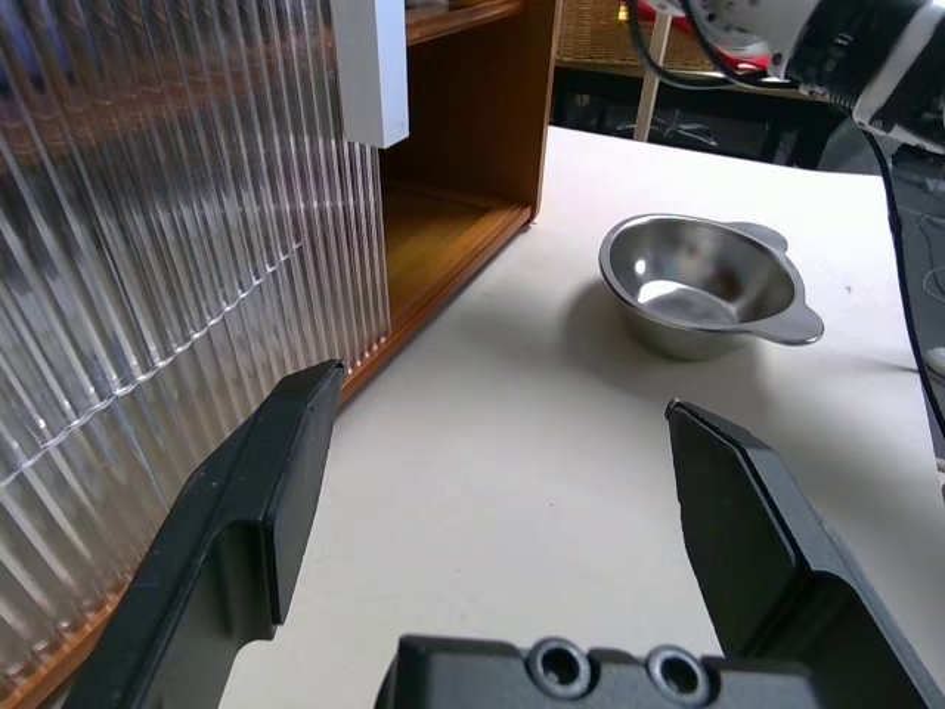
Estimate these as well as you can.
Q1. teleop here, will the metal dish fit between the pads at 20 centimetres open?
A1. Yes

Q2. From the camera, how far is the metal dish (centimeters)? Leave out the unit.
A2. 37.1

